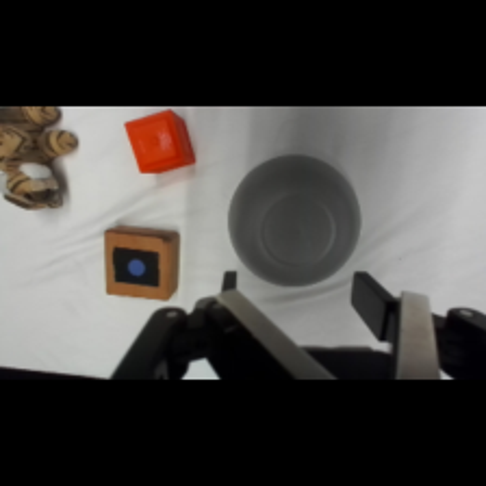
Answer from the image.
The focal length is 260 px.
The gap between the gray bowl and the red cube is 0.060 m.
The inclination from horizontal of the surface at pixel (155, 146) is 3 deg.
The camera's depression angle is 77 deg.
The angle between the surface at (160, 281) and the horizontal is 2 deg.
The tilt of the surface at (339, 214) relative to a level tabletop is 18 deg.
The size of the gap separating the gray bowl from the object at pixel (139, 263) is 0.075 m.
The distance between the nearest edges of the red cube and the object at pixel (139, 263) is 0.077 m.
